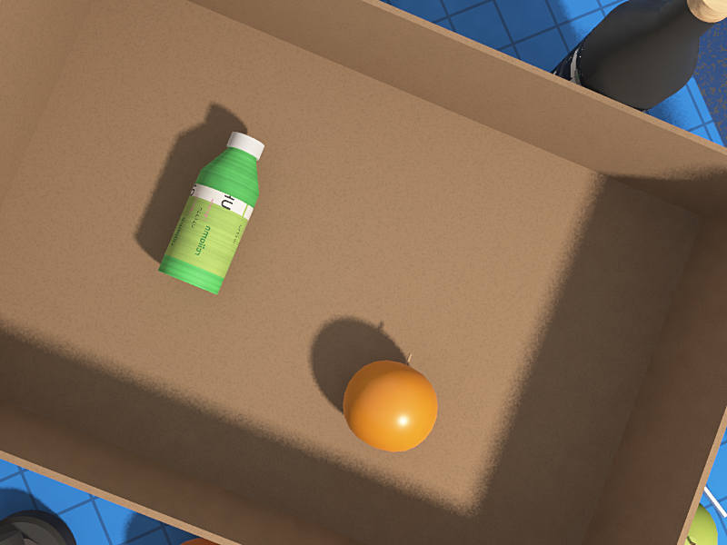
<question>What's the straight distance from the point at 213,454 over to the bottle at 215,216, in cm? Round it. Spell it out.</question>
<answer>twenty-one centimetres</answer>
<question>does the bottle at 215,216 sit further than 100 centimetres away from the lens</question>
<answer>no</answer>
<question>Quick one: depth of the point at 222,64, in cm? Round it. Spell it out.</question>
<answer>eighty-one centimetres</answer>
